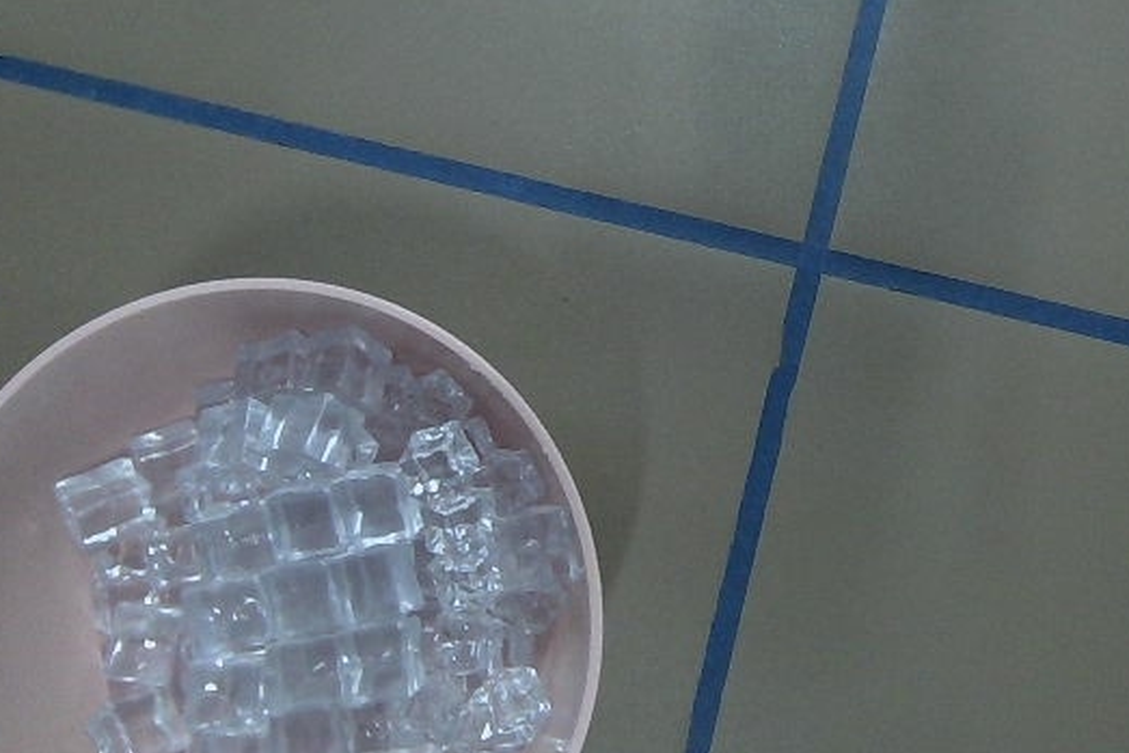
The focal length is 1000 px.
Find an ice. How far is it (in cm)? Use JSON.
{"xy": [137, 730], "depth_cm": 33.4}
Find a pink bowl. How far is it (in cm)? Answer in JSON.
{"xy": [111, 380], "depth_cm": 31.5}
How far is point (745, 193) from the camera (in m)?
0.392
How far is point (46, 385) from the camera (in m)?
0.297
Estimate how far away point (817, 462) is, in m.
0.386
